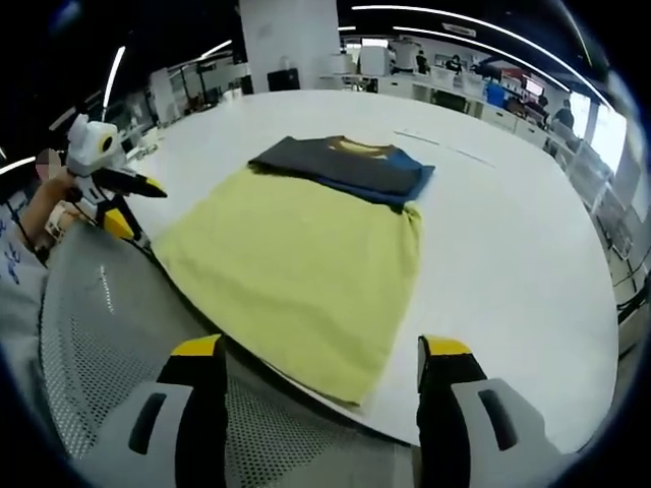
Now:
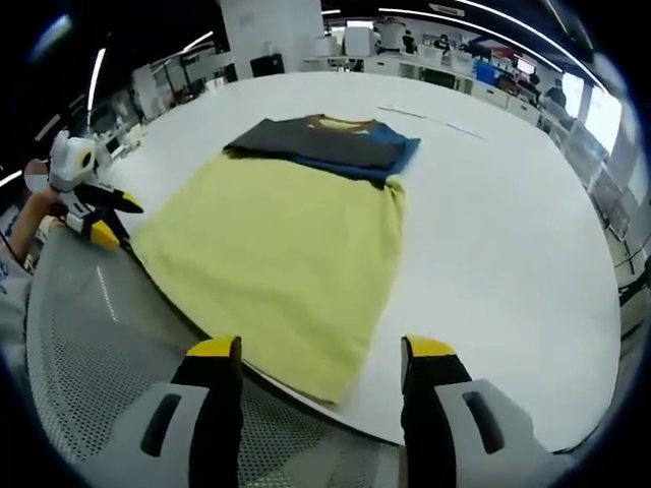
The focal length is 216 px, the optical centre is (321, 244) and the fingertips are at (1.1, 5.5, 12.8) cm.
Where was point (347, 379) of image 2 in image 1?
[368, 384]
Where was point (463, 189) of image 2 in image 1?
[473, 215]
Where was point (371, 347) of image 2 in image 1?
[391, 356]
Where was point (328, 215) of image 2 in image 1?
[350, 235]
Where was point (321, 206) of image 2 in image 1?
[345, 227]
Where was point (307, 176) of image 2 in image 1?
[330, 197]
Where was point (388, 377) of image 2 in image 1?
[404, 383]
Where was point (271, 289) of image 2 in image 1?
[297, 299]
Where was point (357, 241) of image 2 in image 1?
[378, 260]
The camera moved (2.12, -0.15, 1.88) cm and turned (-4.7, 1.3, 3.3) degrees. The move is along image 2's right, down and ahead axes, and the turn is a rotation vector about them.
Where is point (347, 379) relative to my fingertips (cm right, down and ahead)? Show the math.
In image 1: (368, 384)
Lens distortion: too large to triangulate
Estimated depth ≈ 13.6 cm
Right of the camera ≈ 1.9 cm
Down from the camera ≈ 10.0 cm
Offset = (right, down, depth) - fingertips = (1.9, 10.0, 13.6) - (1.1, 5.5, 12.8) = (0.8, 4.5, 0.8) cm
If I closed now, would that point be between the fingertips? no
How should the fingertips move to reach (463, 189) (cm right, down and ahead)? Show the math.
In image 1: (473, 215)
Lens distortion: too large to triangulate
Estimated depth ≈ 25.0 cm
Right of the camera ≈ 20.1 cm
Down from the camera ≈ -7.8 cm
Offset = (right, down, depth) - fingertips = (20.1, -7.8, 25.0) - (1.1, 5.5, 12.8) = (19.0, -13.3, 12.2) cm
If I closed now, would that point be between the fingertips? no
